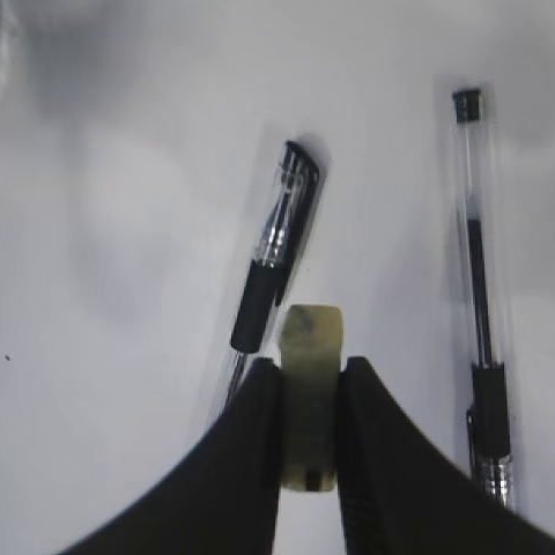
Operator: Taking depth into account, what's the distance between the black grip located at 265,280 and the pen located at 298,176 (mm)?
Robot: Somewhere around 35 mm.
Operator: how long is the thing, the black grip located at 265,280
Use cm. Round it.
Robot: About 3 cm.
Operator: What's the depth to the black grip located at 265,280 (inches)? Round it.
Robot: 7 in or so.
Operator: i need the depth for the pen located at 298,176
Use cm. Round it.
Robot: Around 17 cm.
